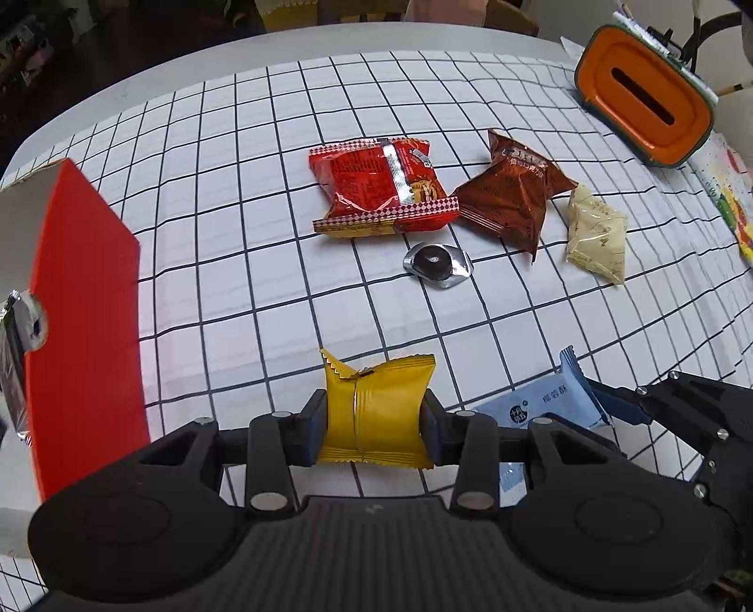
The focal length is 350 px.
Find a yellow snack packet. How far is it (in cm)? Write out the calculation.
Pixel: (372, 404)
Opposite edges: (375, 463), (378, 365)
Size in pixels = √((378 − 375)² + (463 − 365)²) = 98 px
Real size ≈ 4.2 cm
Depth = focal length × real size / size in pixels = 350 × 4.2 / 98 = 15.0 cm
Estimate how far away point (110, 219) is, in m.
0.184
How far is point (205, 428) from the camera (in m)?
0.085
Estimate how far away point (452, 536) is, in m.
0.051
